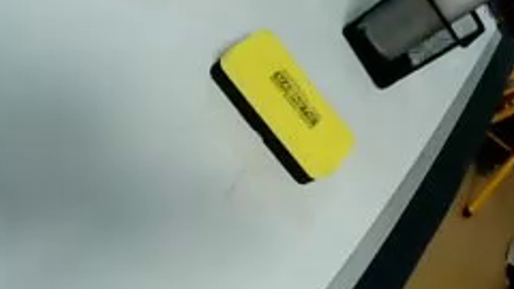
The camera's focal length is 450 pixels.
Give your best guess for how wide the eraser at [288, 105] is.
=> about 2.1 inches
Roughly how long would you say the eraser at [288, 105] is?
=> about 4.5 inches
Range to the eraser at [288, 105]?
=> about 12.3 inches
